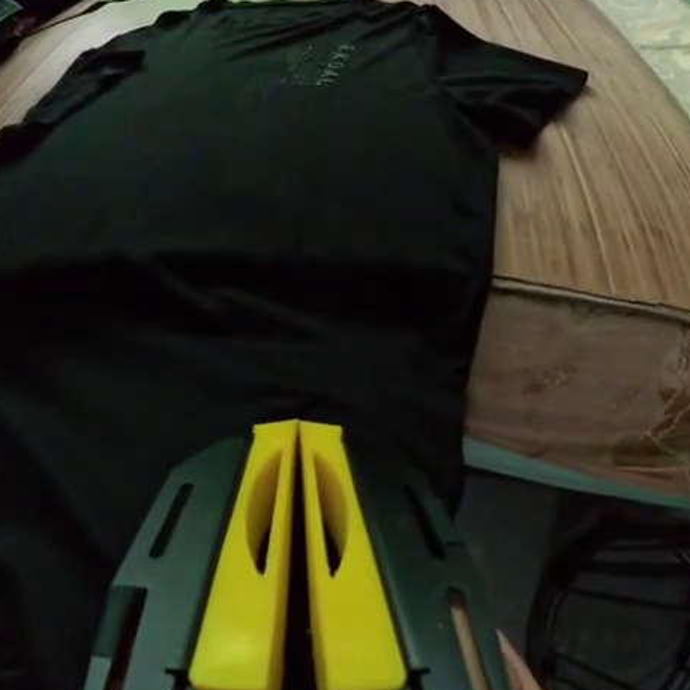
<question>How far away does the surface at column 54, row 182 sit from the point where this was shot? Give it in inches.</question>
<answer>~14.2 inches</answer>
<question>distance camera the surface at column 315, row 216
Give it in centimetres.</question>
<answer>~29.9 centimetres</answer>
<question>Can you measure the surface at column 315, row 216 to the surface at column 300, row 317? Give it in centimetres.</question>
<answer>~8.1 centimetres</answer>
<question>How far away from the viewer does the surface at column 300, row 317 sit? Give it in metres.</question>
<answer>~0.269 metres</answer>
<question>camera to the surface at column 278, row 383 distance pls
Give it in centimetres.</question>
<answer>~24.5 centimetres</answer>
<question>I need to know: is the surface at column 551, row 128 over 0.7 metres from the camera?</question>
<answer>no</answer>
